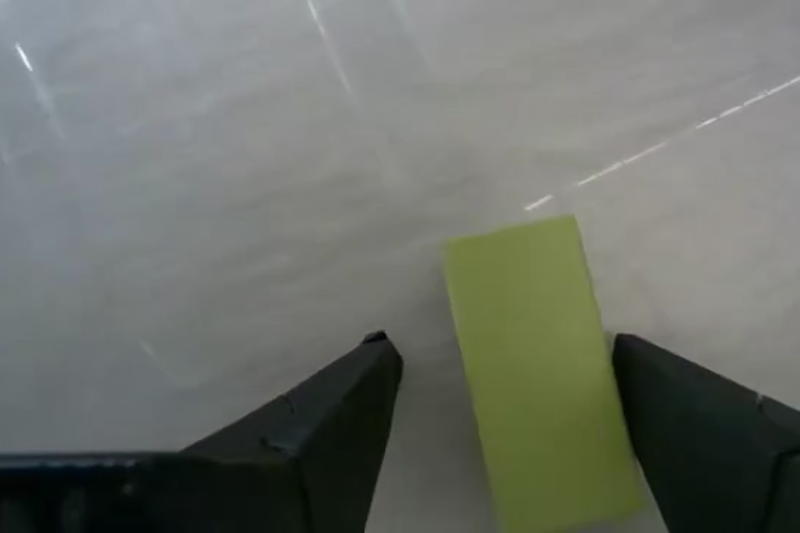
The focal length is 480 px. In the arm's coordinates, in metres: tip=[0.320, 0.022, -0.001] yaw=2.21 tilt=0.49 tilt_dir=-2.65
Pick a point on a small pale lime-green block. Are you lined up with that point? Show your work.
Small pale lime-green block: pixel (526, 316)
Spot straight below the gripper: (507, 354)
Error right in the image ~ 0.000 m
Error up in the image ~ 0.007 m
Image right, in the arm's axes = (cos(yaw), sin(yaw)) = (cos(2.21), sin(2.21)) = (-0.597, 0.803)
Image up, in the arm's axes = (-sin(yaw), cos(yaw)) = (-0.803, -0.597)
Move = error right * image right + error up * image up = 0.000 * (-0.597, 0.803) + 0.007 * (-0.803, -0.597) = (-0.006, -0.004) m
Target = tip + move = (0.320, 0.022) + (-0.006, -0.004) = (0.314, 0.018) m
Length of the move = sqrt((-0.006)**2 + (-0.004)**2) = 0.007 m
Lined up (within 0.02 m)? 0.007 < 0.02, so yes
